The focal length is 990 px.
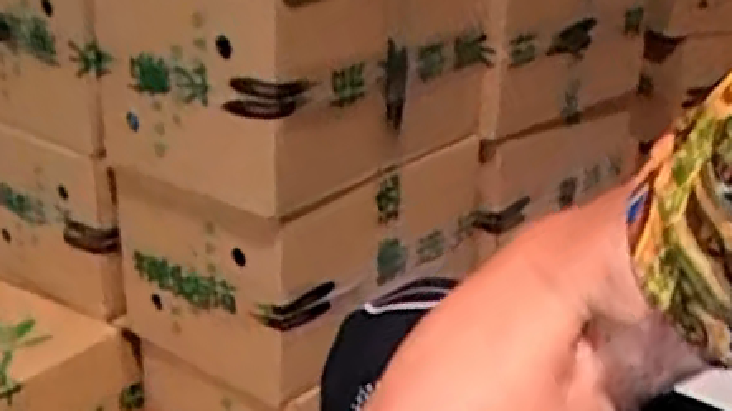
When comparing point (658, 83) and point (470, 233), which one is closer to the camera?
point (470, 233)

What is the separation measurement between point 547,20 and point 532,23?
0.085ft

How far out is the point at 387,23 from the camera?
0.82 metres

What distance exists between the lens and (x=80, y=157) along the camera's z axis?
979 mm

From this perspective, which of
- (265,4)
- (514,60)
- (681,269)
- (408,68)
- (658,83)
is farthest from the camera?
(658,83)

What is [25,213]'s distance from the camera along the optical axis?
1016mm

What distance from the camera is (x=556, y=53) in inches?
40.26

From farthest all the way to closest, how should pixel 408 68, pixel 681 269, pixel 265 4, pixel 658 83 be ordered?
pixel 658 83
pixel 408 68
pixel 265 4
pixel 681 269

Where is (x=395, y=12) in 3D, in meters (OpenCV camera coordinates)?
(0.025, -0.162, 0.830)

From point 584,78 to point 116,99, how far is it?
0.51 m

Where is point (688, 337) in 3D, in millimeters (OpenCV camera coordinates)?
(110, 45, 342)

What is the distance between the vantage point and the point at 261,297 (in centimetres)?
82.8

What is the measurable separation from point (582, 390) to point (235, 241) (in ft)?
1.61

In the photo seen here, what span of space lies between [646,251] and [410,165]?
0.57m

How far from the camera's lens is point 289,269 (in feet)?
2.66

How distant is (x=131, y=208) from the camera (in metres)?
0.87

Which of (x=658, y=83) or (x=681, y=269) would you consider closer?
(x=681, y=269)

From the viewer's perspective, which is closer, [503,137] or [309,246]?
[309,246]

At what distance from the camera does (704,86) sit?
4.890 feet

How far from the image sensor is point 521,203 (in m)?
1.07

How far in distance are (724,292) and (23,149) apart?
2.562ft

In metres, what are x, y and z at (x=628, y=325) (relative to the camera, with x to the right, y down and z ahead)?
(0.095, 0.044, 0.361)

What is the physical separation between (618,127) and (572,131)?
104 millimetres
